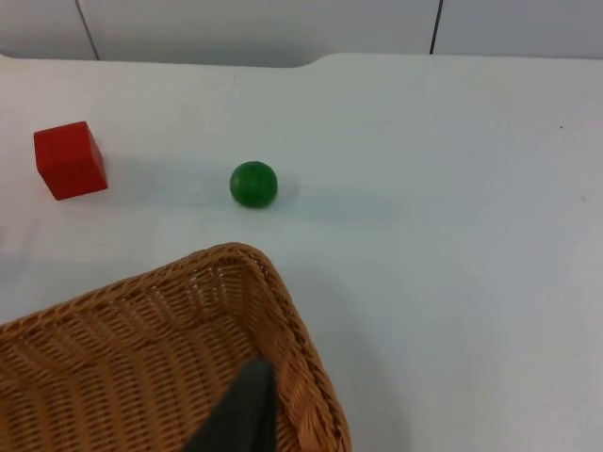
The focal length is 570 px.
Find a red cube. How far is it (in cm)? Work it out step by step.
Position in the image: (70, 159)
Opposite edges: (61, 126), (77, 196)
Apparent span = √((77 - 61)² + (196 - 126)²) = 72 px
Real span ≈ 6.7 cm
Distance = focal length × real span / apparent span = 570 × 6.7 / 72 = 53.0 cm
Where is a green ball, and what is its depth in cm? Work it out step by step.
Position in the image: (254, 184)
Opposite edges: (229, 185), (277, 185)
Apparent span = 277 - 229 = 48 px
Real span ≈ 4.4 cm
Distance = focal length × real span / apparent span = 570 × 4.4 / 48 = 52.2 cm
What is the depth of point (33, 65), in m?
0.68
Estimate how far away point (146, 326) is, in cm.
45.0
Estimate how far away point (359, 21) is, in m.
0.65
